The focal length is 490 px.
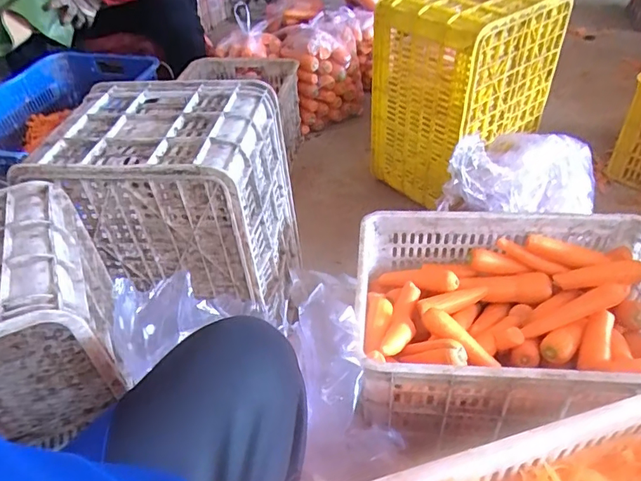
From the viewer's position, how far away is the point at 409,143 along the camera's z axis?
1.28m

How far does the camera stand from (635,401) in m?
0.57

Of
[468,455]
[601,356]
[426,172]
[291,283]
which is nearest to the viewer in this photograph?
[468,455]

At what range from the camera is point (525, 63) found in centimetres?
114.4

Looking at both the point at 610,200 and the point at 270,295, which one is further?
the point at 610,200

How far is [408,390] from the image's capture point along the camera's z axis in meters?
0.71

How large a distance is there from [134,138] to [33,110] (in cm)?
102.6

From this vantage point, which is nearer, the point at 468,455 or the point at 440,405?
the point at 468,455

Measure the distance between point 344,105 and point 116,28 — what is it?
80.9 cm

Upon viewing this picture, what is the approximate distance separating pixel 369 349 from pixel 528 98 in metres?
0.85

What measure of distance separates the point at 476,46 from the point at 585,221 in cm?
40.4

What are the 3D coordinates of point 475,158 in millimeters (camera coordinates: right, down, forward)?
(349, -184, 1101)

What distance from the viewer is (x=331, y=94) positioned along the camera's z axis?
1621 millimetres

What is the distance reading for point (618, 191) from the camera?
1.44 meters

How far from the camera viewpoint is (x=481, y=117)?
1143 mm

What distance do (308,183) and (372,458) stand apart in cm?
98.6

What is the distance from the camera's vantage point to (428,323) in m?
0.82

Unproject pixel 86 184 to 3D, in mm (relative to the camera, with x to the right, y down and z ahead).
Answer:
(-336, -80, 700)

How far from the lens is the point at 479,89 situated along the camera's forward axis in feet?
3.52

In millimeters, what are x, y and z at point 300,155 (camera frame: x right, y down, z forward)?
(-65, -278, 1583)

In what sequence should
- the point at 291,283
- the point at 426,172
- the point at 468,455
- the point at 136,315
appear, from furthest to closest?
the point at 426,172
the point at 291,283
the point at 136,315
the point at 468,455

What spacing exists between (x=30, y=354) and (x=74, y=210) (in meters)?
0.28

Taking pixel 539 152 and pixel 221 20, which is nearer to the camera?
pixel 539 152
